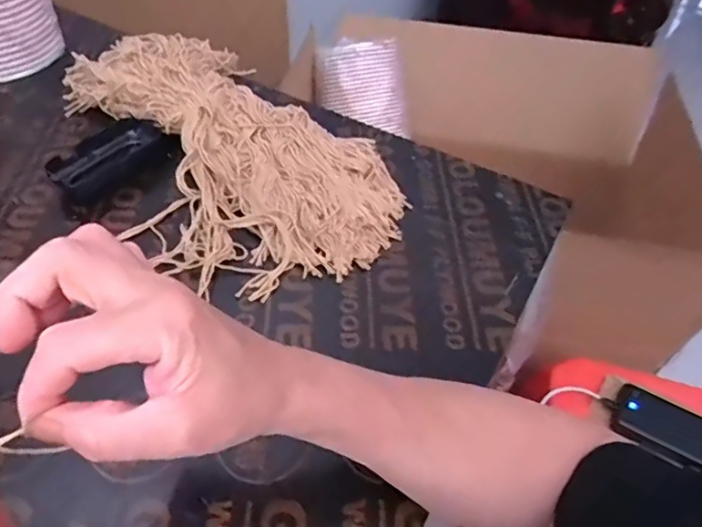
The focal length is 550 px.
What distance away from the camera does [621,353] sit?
87.2 centimetres

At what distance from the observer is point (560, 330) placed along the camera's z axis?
0.876 m

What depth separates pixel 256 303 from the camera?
17.63 inches

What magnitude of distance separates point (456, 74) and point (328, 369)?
94.3 centimetres

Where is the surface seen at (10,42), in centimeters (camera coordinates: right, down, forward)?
(-37.9, -24.6, 61.0)

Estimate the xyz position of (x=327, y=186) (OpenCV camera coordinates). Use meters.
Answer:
(-0.021, -0.070, 0.499)

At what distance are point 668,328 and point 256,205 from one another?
2.140ft

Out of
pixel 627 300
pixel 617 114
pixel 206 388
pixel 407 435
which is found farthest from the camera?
pixel 617 114

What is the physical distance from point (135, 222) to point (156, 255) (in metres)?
0.051

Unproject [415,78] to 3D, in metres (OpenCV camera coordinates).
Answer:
(0.137, -0.392, 1.178)

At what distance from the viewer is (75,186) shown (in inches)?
20.33

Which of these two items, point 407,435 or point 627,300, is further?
point 627,300

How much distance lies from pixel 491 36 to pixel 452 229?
682mm

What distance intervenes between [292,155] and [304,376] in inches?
11.78

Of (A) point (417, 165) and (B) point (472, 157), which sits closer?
(A) point (417, 165)

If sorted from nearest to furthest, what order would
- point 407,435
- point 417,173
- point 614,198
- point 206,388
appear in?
point 206,388 → point 407,435 → point 417,173 → point 614,198

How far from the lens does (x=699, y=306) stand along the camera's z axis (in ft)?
2.550

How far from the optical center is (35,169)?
0.535 meters

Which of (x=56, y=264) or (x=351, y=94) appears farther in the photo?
(x=351, y=94)

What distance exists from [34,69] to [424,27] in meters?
0.727

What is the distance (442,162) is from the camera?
0.578m

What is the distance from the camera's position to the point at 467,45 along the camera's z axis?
1.053 metres

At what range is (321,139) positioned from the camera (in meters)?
0.537
